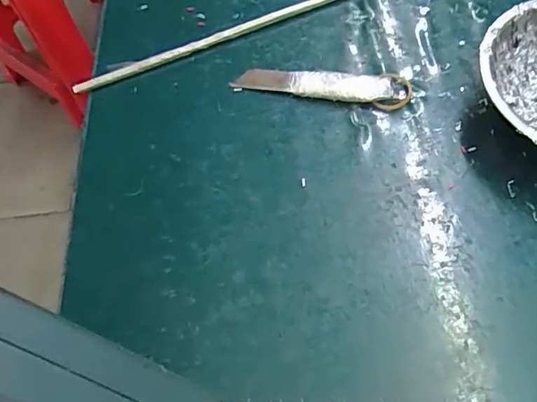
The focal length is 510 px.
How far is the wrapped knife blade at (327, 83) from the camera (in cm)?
34.0
